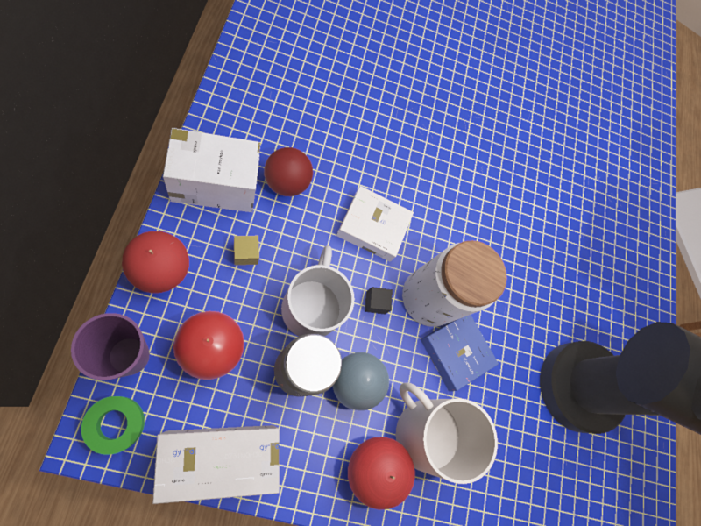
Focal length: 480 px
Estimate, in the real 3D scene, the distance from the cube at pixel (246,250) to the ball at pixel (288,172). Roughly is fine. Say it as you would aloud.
One hundred fifteen millimetres

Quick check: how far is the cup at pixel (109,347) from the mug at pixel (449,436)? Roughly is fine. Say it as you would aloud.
Four hundred forty millimetres

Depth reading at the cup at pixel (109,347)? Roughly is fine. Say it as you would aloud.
Five hundred fifty-eight millimetres

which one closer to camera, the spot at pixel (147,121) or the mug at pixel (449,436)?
The mug at pixel (449,436)

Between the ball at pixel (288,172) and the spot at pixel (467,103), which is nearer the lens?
The ball at pixel (288,172)

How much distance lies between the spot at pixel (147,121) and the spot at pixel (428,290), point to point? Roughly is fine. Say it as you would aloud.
One thousand two hundred thirty-seven millimetres

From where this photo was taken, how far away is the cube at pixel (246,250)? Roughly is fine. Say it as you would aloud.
Six hundred ten millimetres

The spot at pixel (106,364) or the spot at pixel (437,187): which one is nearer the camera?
The spot at pixel (106,364)

